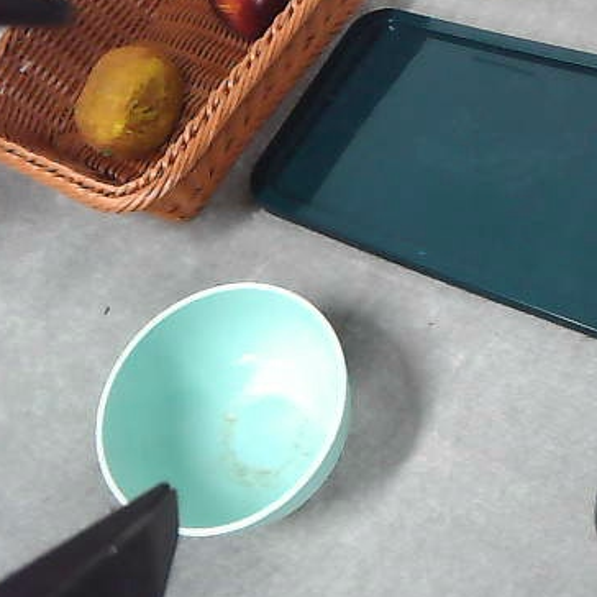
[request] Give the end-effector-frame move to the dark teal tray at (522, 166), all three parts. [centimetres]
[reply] right 7.6 centimetres, then up 0.6 centimetres, then forward 31.4 centimetres
